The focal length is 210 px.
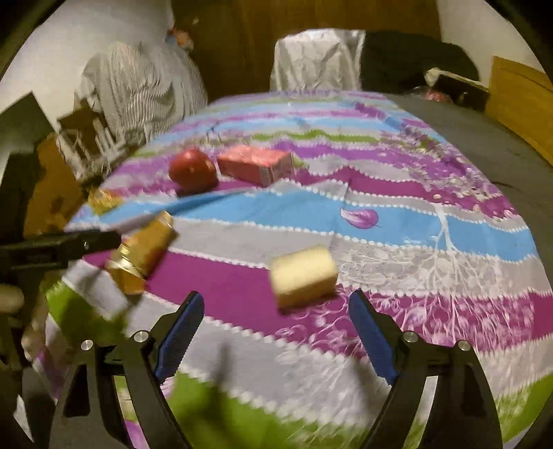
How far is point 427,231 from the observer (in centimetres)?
20.7

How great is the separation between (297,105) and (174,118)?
1183 mm

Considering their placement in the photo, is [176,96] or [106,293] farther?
[176,96]

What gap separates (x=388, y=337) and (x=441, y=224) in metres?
0.223

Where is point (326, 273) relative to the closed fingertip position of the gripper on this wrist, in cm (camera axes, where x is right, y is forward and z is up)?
(3.4, 1.6, 1.1)

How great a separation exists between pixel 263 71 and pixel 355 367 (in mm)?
2140

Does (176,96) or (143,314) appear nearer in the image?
(143,314)

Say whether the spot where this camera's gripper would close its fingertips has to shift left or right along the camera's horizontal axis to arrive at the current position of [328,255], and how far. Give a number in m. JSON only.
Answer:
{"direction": "right", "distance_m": 0.037}

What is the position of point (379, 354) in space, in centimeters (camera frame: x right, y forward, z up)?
(4.3, 7.0, -4.8)

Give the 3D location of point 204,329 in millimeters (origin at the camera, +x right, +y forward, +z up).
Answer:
(-59, 158, -77)

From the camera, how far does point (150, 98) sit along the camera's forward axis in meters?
1.059

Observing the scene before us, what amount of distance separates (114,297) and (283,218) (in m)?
0.225

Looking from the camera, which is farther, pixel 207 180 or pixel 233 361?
pixel 207 180

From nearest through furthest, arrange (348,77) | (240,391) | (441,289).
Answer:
(240,391), (441,289), (348,77)

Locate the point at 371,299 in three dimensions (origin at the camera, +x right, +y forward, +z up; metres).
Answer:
(0.082, 0.164, -0.054)

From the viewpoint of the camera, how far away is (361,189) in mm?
270

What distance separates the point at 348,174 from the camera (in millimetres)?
297

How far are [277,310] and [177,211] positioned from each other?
20.2 centimetres

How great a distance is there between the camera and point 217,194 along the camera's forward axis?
28.9 cm

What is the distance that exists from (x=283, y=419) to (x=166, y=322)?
0.100 metres

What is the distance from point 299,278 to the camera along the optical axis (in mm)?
144

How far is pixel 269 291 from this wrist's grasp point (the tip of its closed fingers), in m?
0.053

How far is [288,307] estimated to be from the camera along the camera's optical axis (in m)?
0.163

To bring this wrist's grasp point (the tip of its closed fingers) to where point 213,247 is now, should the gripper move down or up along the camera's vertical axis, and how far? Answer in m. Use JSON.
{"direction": "up", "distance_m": 0.025}

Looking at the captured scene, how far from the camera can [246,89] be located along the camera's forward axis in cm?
206.3

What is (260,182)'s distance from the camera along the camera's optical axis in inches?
11.93

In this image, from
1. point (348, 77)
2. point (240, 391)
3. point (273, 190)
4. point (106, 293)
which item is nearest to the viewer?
point (240, 391)
